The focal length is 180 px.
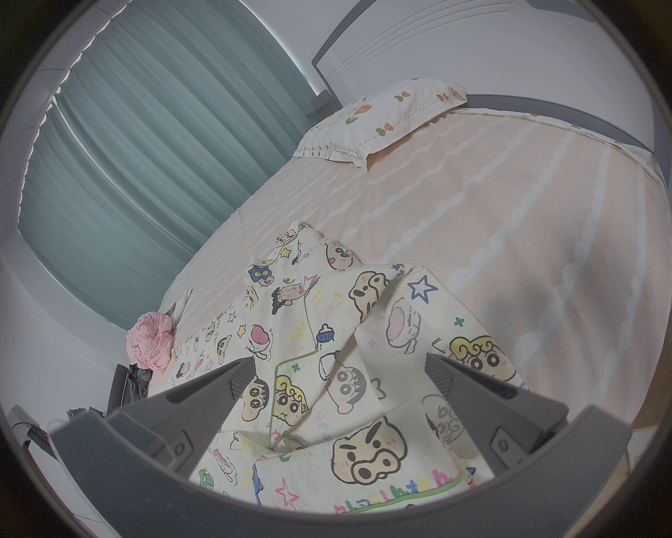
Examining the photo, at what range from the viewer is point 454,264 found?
14.9cm

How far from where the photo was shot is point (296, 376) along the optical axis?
15.8cm

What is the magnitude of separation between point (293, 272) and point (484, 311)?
242 mm

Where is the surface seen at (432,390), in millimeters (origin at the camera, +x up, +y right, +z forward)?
(-82, 65, 100)

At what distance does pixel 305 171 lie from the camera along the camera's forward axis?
0.611m

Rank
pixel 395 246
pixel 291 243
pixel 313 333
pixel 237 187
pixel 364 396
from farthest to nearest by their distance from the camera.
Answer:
pixel 237 187, pixel 291 243, pixel 395 246, pixel 313 333, pixel 364 396

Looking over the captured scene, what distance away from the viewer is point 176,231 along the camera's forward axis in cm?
120.7

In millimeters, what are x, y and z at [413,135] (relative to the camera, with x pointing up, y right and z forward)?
(318, 184, 349)

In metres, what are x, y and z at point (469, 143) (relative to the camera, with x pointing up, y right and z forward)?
(0.220, 0.234, 0.233)

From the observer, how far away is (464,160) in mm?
216

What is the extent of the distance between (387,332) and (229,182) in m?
1.571

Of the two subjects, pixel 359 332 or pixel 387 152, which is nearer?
pixel 359 332

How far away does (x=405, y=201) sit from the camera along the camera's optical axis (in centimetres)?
23.5

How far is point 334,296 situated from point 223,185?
1527 millimetres

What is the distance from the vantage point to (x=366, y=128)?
0.338 metres

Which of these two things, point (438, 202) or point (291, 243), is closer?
point (438, 202)

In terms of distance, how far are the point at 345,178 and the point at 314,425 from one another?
1.411 ft

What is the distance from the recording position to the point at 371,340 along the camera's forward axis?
141 millimetres

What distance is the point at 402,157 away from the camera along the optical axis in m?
0.310

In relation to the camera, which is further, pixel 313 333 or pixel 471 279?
pixel 313 333

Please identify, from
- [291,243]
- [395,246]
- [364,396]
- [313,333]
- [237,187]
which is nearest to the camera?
[364,396]

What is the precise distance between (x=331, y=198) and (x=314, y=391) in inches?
13.10

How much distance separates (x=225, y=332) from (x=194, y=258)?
3.748 feet
